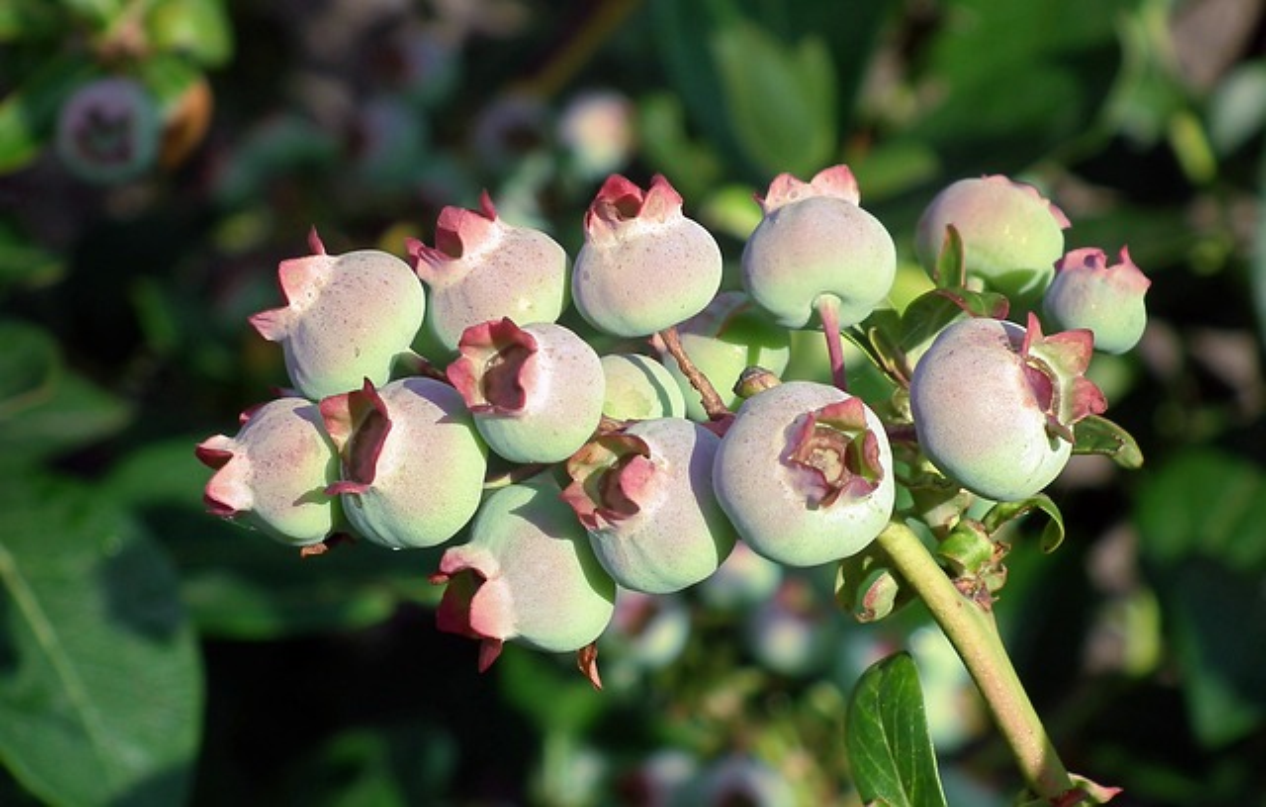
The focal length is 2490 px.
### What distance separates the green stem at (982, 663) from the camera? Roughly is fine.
0.17 m

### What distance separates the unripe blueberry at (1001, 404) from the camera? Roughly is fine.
0.16 m

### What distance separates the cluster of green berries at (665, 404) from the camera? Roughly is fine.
0.17 m

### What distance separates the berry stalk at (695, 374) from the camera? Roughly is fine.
0.17 m

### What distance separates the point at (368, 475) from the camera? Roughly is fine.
0.16 m

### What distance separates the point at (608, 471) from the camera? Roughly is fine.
0.17 m

